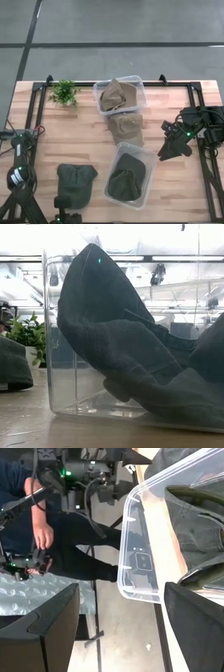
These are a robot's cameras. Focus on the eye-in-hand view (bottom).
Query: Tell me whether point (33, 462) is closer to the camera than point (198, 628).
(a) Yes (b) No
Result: b
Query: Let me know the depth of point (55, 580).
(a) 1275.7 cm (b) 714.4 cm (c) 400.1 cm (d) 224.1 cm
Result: d
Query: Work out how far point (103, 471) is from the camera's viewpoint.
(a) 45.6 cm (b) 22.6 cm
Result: a
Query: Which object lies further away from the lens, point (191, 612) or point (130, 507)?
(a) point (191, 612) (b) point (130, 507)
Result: b
